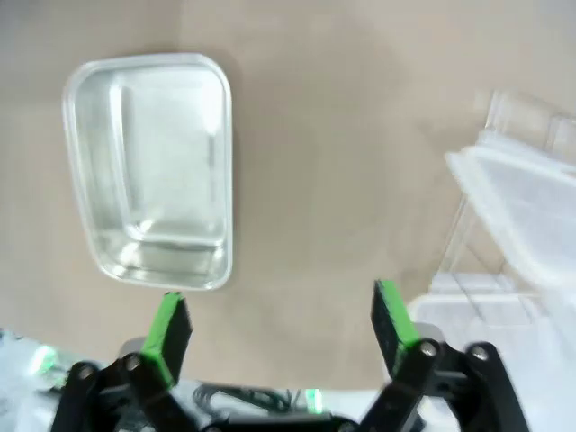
Give me the depth of the point at (358,371). Answer in cm.
38.5 centimeters
What's the z-distance of the point at (43,337) from the camera? Answer in cm.
38.0 centimeters
Which is at a greater distance from the camera, the point at (340,346) or the point at (513,197)?
the point at (340,346)
For the point at (526,230) and the point at (400,292), whose distance to the camera is larger?
the point at (400,292)
what is distance of the point at (339,254) to the camera
Answer in cm.
30.3 centimeters
